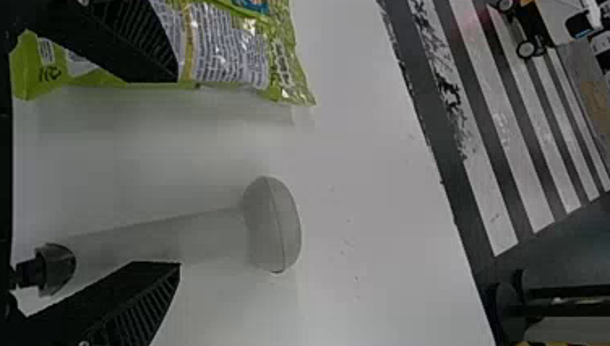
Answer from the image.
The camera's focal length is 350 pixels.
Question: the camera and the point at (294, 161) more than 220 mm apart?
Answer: Yes

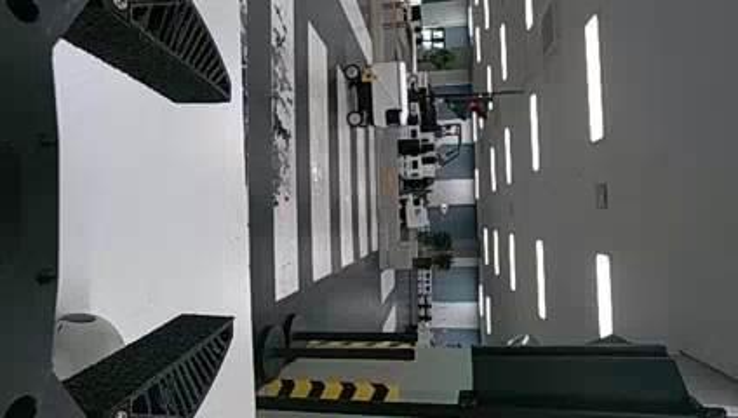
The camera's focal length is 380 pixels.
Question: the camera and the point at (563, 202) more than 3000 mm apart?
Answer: Yes

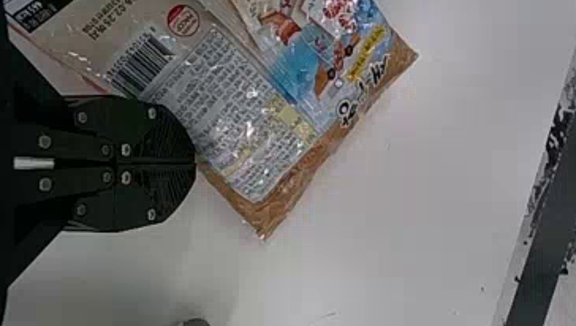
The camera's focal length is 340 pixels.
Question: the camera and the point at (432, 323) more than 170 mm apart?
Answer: Yes

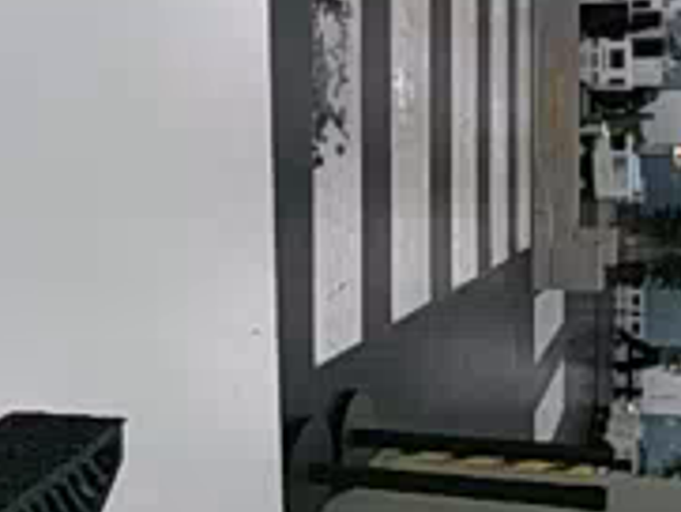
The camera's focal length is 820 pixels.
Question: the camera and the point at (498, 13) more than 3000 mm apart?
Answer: Yes

